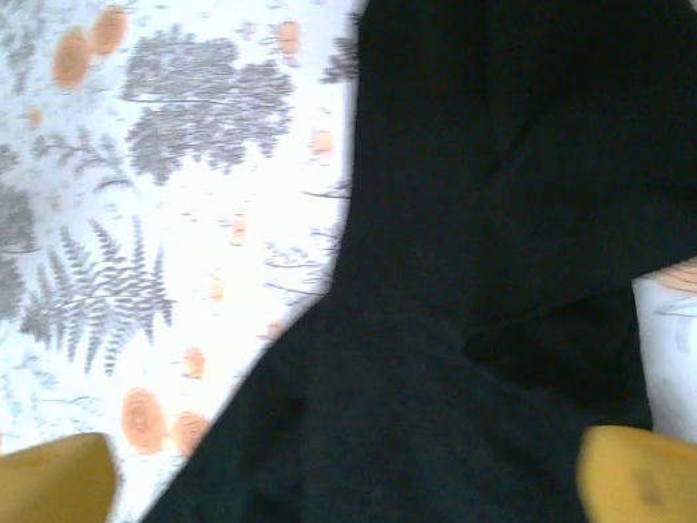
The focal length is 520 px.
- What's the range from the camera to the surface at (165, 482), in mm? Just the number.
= 293
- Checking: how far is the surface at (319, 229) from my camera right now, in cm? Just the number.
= 24.2
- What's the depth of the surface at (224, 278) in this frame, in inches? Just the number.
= 10.7
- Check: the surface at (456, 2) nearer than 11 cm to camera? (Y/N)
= N
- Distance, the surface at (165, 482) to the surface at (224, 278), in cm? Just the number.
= 12.4
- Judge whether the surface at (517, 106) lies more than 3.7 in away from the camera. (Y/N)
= Y
